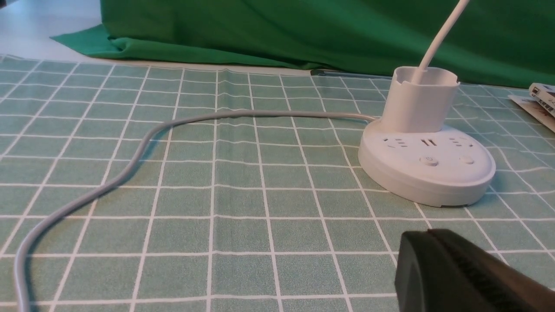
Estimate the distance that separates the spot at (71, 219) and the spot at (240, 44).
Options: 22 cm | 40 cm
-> 40 cm
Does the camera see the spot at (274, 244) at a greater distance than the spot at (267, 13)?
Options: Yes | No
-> No
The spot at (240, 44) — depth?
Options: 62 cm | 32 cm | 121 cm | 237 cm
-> 62 cm
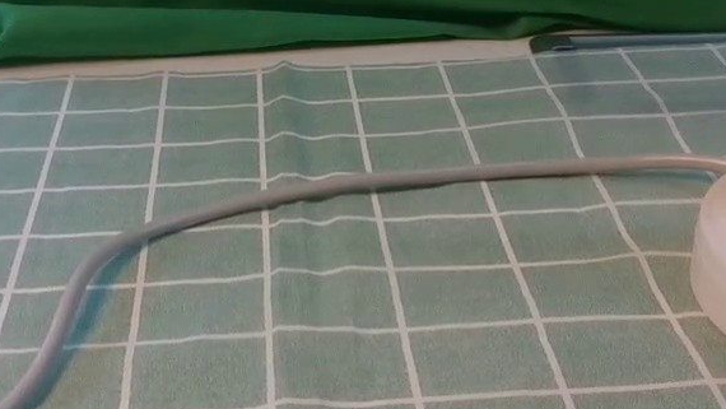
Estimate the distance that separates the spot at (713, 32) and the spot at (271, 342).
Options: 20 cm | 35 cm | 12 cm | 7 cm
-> 35 cm
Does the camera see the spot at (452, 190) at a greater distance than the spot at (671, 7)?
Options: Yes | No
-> No
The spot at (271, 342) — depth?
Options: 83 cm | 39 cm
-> 39 cm
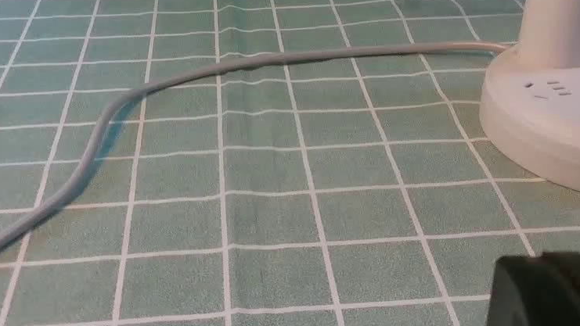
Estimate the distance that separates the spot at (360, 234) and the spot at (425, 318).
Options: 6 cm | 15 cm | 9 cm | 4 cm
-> 6 cm
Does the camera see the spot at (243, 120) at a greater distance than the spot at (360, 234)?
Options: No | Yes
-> Yes
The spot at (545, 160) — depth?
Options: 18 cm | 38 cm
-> 38 cm
